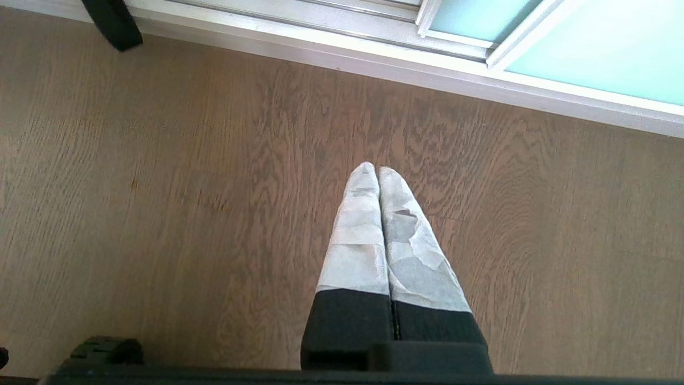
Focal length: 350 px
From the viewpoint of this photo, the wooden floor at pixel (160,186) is 60.6 cm away.
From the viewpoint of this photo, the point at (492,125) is 63.2 cm away.
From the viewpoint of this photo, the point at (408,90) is 62.8 cm away.
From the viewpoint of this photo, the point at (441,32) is 53.4 cm away.
